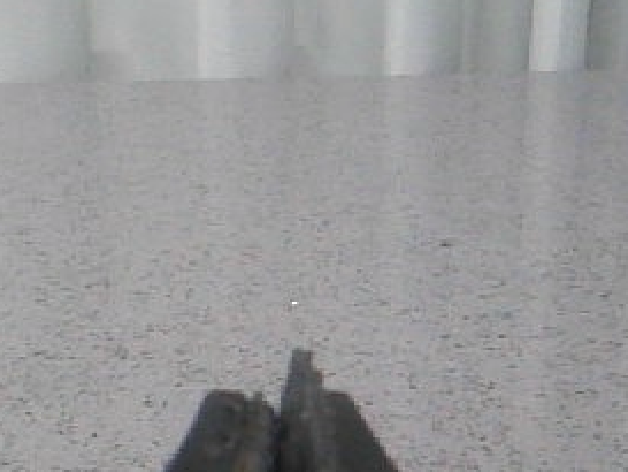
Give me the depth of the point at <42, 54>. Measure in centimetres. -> 78.4
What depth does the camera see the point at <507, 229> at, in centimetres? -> 49.0
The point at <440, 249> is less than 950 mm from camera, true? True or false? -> True
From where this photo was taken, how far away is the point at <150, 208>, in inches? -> 20.5
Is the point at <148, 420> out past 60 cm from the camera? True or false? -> False
